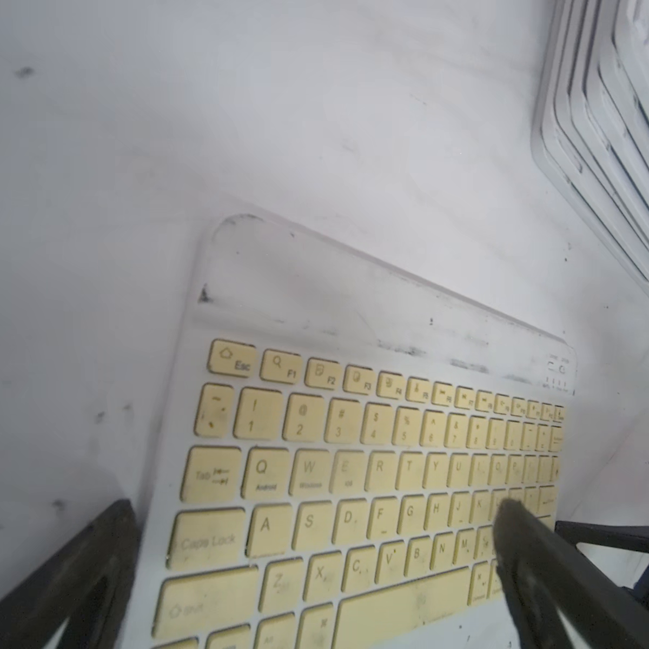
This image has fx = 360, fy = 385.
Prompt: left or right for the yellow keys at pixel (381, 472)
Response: right

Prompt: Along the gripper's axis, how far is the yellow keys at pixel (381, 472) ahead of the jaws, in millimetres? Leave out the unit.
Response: 39

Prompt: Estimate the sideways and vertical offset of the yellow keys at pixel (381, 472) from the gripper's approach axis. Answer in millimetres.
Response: right 24 / down 27

